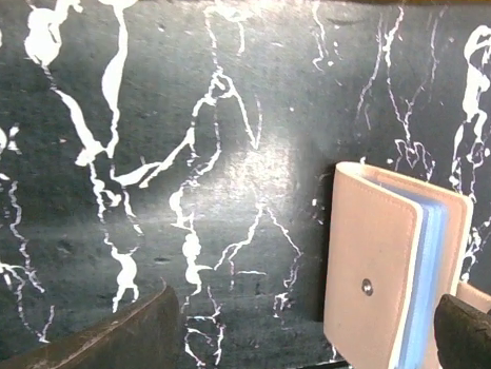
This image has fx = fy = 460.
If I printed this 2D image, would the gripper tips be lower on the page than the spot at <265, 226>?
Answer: Yep
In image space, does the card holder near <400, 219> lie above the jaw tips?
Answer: Yep
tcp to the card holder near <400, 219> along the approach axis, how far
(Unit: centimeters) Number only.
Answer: 5.6
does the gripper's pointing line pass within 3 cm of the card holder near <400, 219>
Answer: Nope
